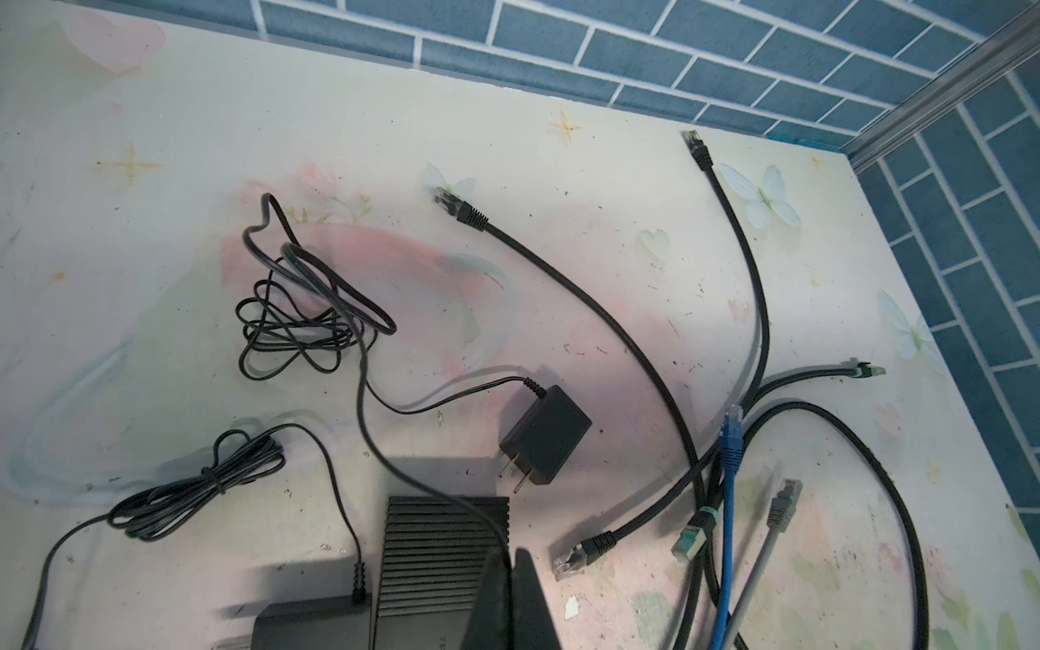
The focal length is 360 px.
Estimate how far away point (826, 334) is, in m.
0.39
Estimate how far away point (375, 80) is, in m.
0.30
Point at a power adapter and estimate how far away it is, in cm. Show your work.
Position in the image: (543, 439)
Edge pixels: (516, 423), (564, 462)
Apparent span = sqrt((564 - 516)^2 + (462 - 423)^2) = 62 px
Real span ≈ 3.7 cm
Depth = focal length * real span / apparent span = 360 * 3.7 / 62 = 21.5 cm
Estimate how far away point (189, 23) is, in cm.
29.0
